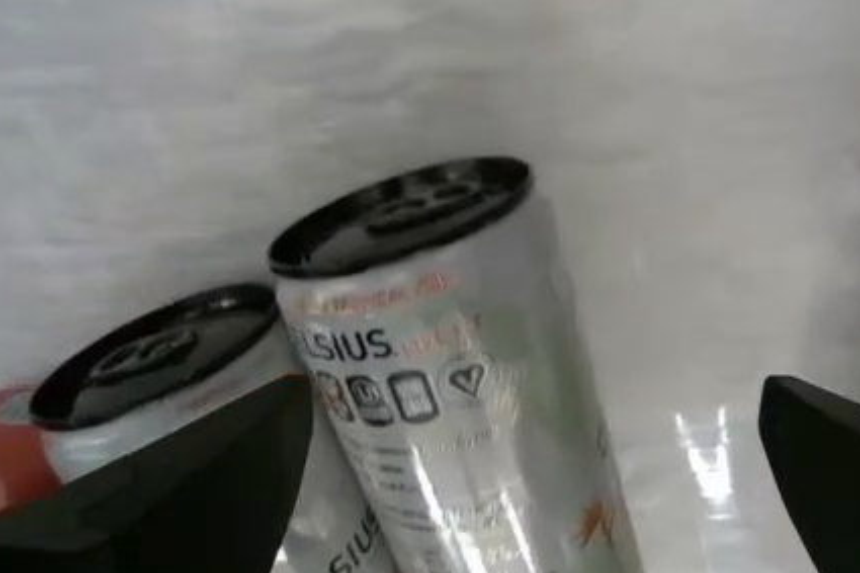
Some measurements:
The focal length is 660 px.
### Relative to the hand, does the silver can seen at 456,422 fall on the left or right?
Left

